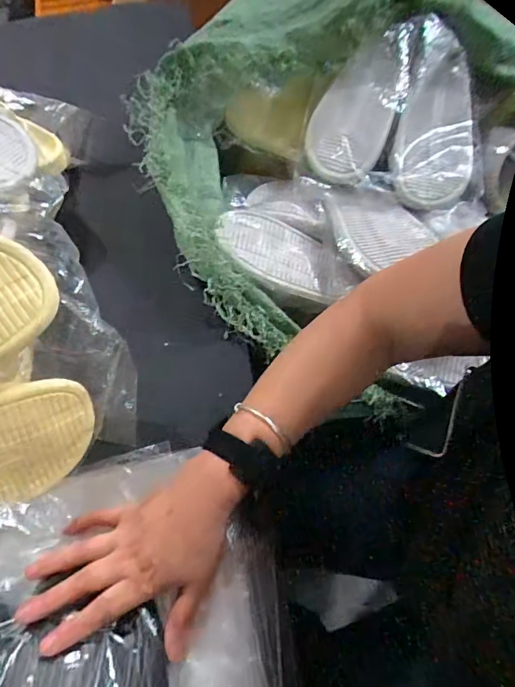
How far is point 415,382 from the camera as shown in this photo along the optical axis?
21.67 inches

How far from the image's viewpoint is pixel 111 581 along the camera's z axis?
34.9 centimetres

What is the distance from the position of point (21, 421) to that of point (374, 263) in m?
0.396

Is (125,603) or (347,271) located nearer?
(125,603)

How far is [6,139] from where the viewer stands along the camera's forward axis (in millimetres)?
492

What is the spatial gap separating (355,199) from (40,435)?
461 millimetres

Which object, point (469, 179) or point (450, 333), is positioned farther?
point (469, 179)

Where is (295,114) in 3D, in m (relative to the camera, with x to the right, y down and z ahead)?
(0.058, -0.352, 0.664)

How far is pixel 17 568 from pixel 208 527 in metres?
0.171

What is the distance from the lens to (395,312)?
0.381 meters

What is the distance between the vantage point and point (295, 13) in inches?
23.34

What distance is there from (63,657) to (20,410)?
18.9 cm

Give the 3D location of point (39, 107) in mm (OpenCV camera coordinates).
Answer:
(-282, -307, 561)

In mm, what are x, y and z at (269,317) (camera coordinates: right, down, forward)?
(13, -29, 497)

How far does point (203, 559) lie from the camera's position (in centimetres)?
34.7

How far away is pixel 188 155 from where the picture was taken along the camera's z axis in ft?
1.873

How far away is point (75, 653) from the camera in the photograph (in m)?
0.318

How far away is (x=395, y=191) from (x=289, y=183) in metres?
0.150

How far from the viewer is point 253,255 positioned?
524 millimetres

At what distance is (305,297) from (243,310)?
3.57 inches

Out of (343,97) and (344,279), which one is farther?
(343,97)

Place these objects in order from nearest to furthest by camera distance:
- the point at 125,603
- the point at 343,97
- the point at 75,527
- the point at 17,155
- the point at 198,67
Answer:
1. the point at 125,603
2. the point at 75,527
3. the point at 17,155
4. the point at 198,67
5. the point at 343,97

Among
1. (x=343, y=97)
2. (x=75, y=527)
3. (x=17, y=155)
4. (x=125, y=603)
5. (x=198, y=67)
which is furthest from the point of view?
(x=343, y=97)
